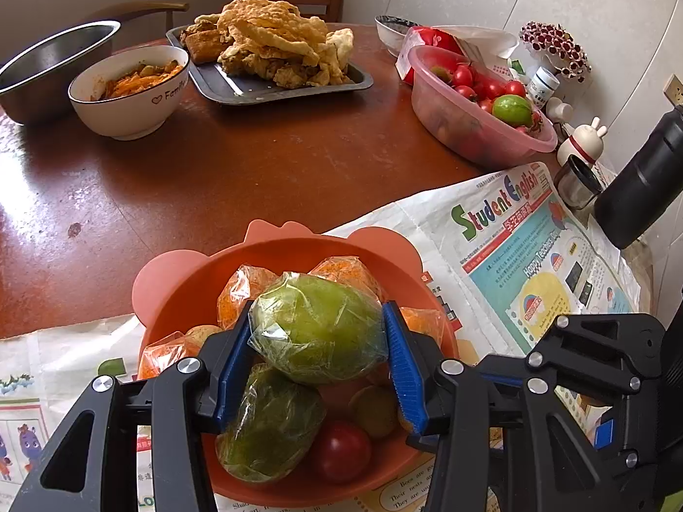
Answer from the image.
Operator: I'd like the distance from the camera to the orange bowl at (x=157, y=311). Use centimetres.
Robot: It's about 12.3 cm away.
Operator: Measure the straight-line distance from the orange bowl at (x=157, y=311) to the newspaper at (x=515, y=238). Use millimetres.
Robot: Around 292 mm.
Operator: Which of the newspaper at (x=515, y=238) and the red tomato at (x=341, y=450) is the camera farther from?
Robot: Farther: the newspaper
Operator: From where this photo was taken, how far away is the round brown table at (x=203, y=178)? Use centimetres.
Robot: I'd say 21.2 cm.
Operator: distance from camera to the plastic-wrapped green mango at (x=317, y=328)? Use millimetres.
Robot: Somewhere near 91 mm.
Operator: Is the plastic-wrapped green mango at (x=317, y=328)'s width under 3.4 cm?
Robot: nope
